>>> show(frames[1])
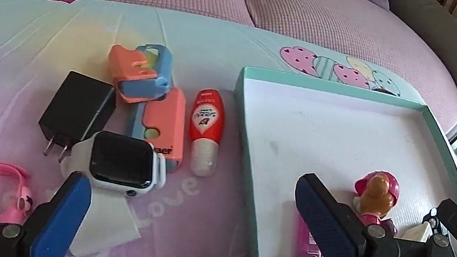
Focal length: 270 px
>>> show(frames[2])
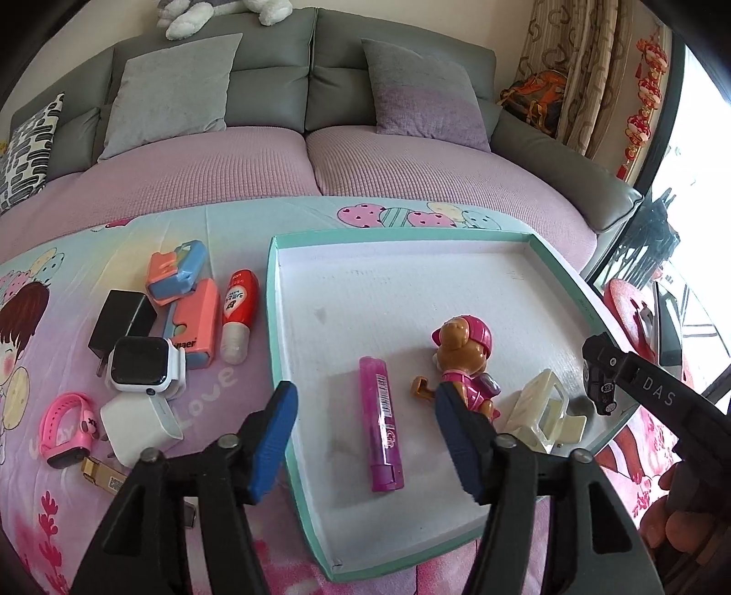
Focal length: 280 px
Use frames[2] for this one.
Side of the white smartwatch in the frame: left.
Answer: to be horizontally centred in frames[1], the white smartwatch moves right.
